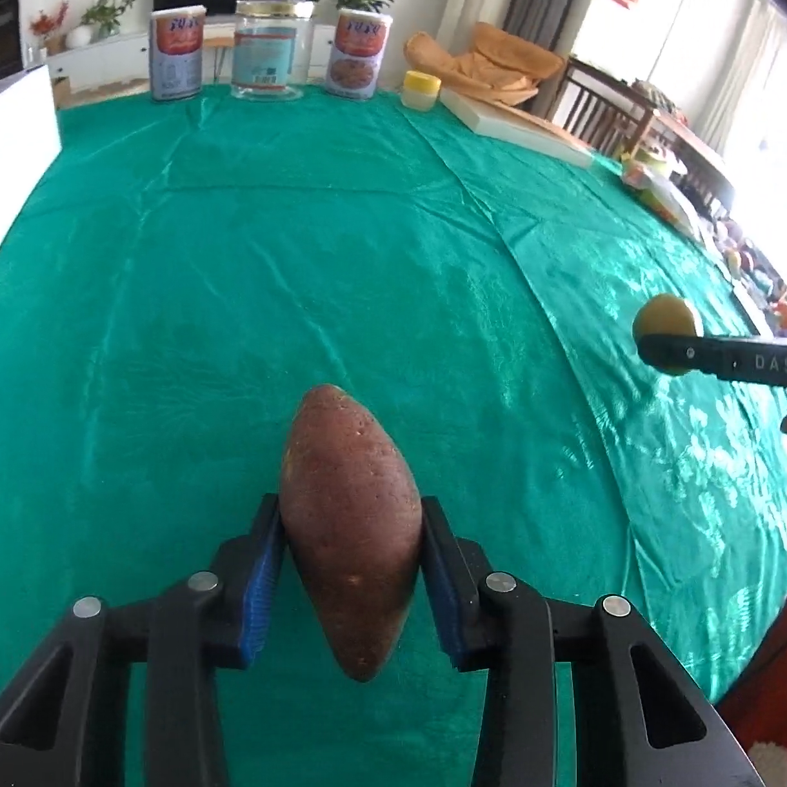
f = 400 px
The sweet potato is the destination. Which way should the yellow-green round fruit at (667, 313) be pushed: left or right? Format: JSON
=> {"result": "left"}
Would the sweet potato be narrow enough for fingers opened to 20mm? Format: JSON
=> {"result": false}
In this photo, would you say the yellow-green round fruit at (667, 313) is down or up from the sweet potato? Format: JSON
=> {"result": "up"}
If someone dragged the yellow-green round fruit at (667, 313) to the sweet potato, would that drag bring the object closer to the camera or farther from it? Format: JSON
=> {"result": "closer"}
